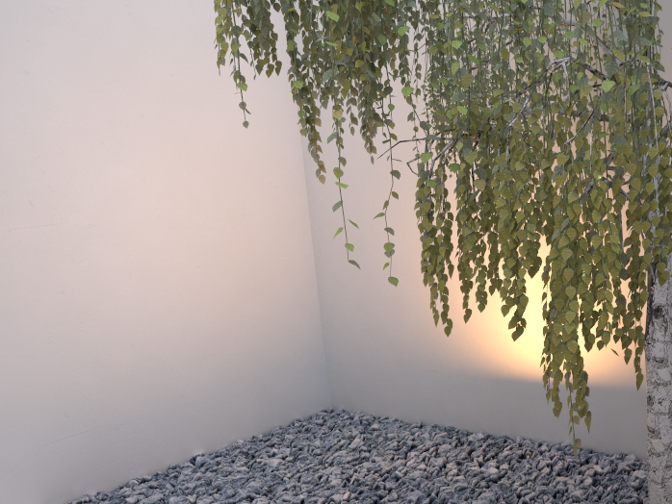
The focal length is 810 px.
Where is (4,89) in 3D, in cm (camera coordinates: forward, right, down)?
(367, -123, -61)

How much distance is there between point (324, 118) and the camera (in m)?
4.38

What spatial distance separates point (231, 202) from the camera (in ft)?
14.0

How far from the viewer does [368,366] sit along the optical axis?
4381mm

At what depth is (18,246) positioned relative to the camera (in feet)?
12.1

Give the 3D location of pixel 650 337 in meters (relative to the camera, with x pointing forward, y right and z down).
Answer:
(2.45, 0.99, 0.27)

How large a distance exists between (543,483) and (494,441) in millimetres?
601

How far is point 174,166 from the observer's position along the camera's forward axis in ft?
13.4

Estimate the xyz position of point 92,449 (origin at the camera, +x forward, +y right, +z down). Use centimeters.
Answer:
(385, -98, 85)

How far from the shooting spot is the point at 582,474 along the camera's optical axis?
309cm

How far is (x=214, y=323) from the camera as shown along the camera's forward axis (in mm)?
4219

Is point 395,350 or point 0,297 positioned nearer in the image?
point 0,297

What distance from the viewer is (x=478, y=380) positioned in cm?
380

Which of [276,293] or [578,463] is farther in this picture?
[276,293]

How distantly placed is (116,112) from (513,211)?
274 centimetres

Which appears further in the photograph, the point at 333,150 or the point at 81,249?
the point at 333,150

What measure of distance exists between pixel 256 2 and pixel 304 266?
261cm

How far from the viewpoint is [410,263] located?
4.05 m

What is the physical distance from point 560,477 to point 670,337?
899mm

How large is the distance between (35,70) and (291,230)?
4.40 ft

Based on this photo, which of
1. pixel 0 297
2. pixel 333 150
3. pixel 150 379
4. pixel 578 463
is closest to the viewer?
pixel 578 463

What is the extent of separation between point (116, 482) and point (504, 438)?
1.69 meters

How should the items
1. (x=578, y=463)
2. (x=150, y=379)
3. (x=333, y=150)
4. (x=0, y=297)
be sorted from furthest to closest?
(x=333, y=150) > (x=150, y=379) > (x=0, y=297) > (x=578, y=463)
